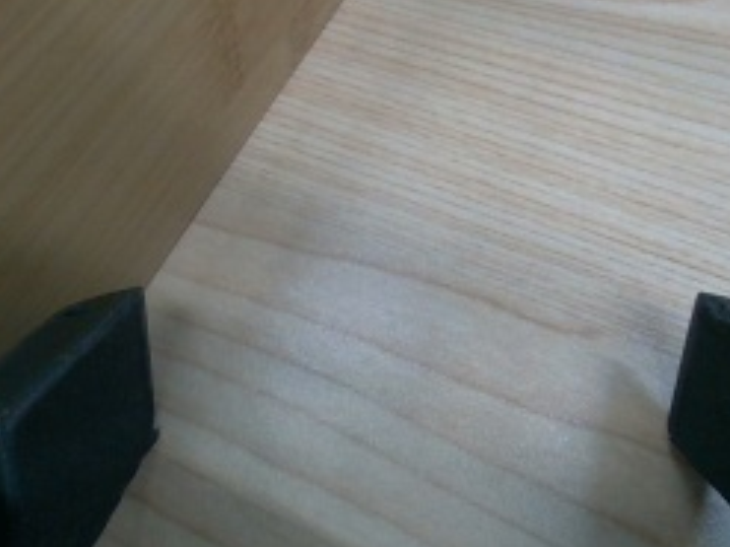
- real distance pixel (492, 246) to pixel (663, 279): 3.0 cm
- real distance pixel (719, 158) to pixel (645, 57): 2.9 cm
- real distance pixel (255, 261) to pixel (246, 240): 0.5 cm
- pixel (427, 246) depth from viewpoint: 11.6 cm
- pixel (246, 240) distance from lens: 11.6 cm
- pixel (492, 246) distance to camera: 11.6 cm
